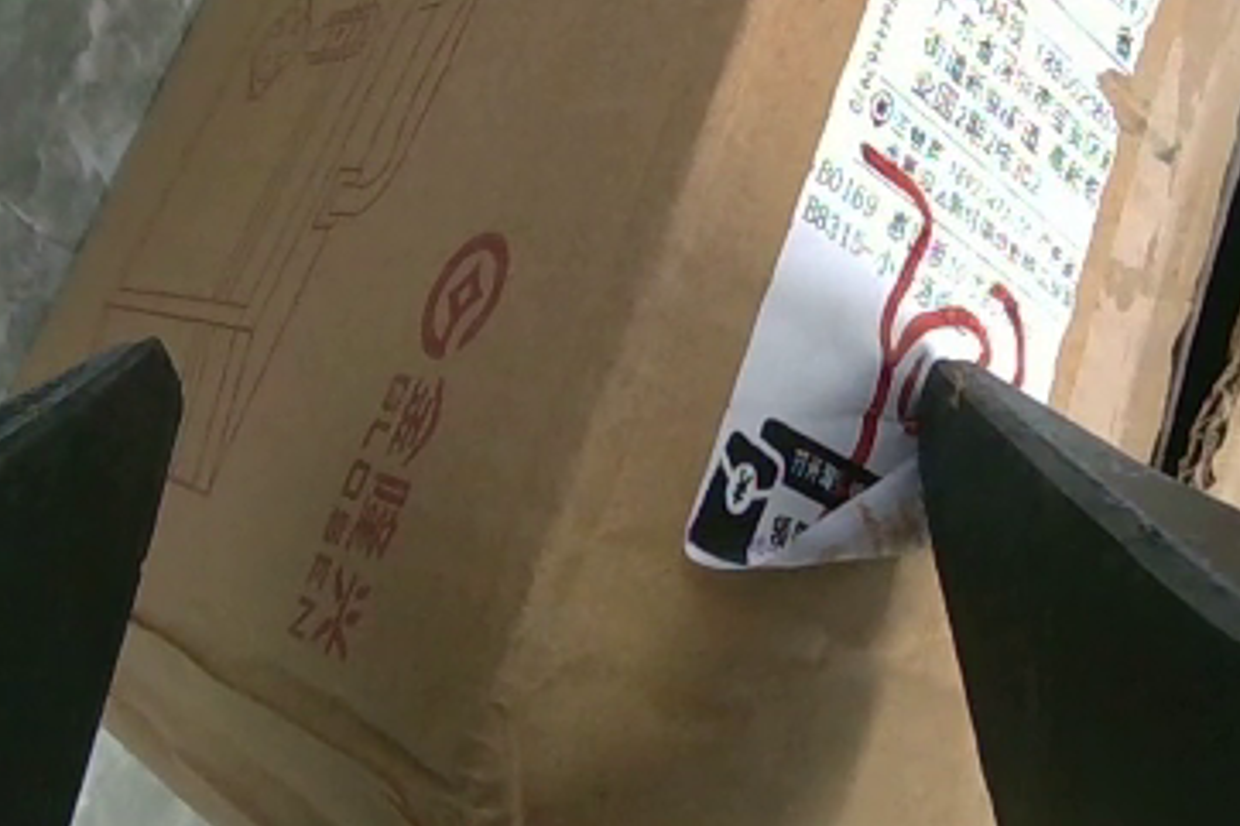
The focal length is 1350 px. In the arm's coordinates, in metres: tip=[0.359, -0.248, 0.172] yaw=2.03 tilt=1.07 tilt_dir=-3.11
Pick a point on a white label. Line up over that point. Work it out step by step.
White label: at (964, 155)
Spot straight below the gripper: (538, 383)
Offset right in the image ≈ 0.040 m
Offset up in the image ≈ 0.026 m
Image right, in the arm's axes = (cos(yaw), sin(yaw)) = (cos(2.03), sin(2.03)) = (-0.443, 0.896)
Image up, in the arm's axes = (-sin(yaw), cos(yaw)) = (-0.896, -0.443)
Move = offset right × image right + offset up × image up = 0.040 × (-0.443, 0.896) + 0.026 × (-0.896, -0.443) = (-0.041, 0.024) m
Target = tip + move = (0.359, -0.248) + (-0.041, 0.024) = (0.318, -0.224) m
Distance to move = √((-0.041)² + 0.024²) = 0.048 m
Lined up before the move (within 0.02 m)? 0.048 ≥ 0.02, so no
